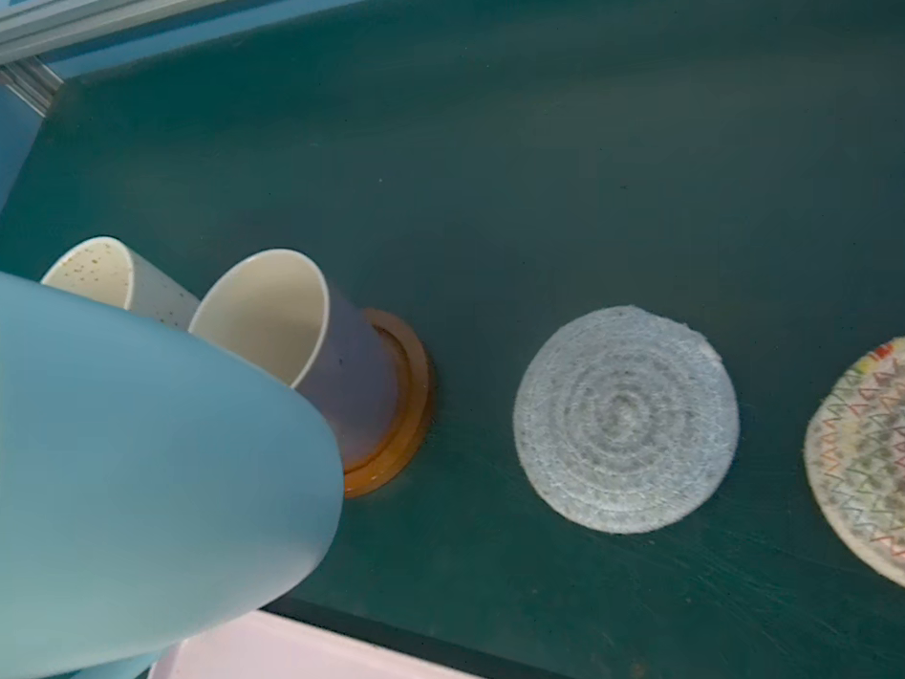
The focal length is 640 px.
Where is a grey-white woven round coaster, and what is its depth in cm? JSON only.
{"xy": [627, 404], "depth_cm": 31.6}
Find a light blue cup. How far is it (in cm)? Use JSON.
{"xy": [79, 491], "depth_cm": 11.7}
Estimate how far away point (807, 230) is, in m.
0.315
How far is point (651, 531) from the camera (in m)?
0.296
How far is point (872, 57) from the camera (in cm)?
33.3
